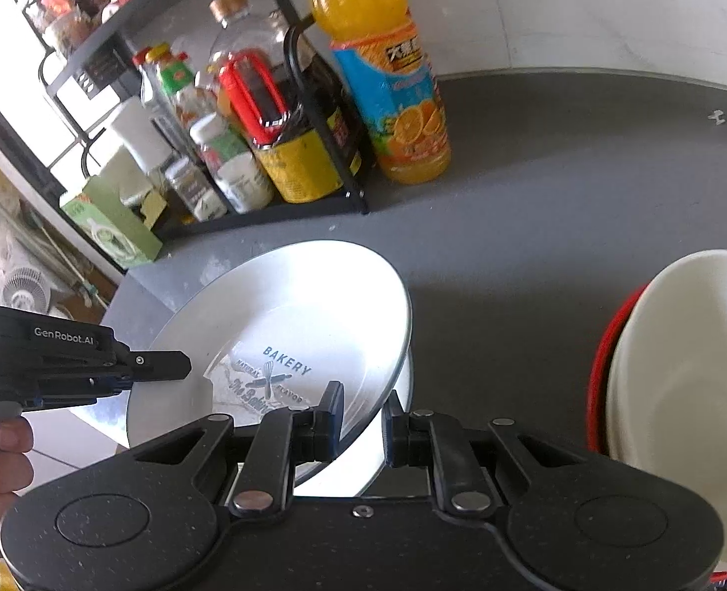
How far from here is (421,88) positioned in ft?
0.995

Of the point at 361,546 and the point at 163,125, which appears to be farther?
the point at 163,125

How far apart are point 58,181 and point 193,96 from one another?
80.0 centimetres

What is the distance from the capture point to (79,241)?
3.599 feet

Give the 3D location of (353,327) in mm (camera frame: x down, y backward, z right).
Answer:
(16, -181, -5)

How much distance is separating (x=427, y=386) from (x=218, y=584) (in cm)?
23.6

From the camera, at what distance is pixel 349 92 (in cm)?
36.6

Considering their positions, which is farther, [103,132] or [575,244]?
[103,132]

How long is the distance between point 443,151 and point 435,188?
1.65 inches

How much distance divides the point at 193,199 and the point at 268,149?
17.4 centimetres

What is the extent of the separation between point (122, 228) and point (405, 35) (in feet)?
1.479

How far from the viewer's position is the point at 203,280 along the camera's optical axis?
42.7 centimetres

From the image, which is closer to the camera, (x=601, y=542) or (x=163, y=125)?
(x=601, y=542)

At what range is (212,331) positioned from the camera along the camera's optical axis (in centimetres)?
21.7

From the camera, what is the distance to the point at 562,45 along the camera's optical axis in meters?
0.340

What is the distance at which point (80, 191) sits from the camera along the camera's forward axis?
38.1 centimetres

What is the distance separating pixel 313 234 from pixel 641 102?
473 mm

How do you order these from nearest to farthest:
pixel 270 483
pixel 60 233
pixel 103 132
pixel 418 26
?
pixel 270 483, pixel 418 26, pixel 103 132, pixel 60 233

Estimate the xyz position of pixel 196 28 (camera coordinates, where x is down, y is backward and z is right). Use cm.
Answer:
(-39.7, -39.9, -24.5)

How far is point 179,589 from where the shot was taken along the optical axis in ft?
0.108

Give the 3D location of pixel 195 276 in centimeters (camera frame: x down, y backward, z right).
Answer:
(-2.5, -43.9, -21.5)

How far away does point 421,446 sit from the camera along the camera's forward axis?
0.299 feet

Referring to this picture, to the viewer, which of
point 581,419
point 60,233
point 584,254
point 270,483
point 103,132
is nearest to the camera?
point 270,483
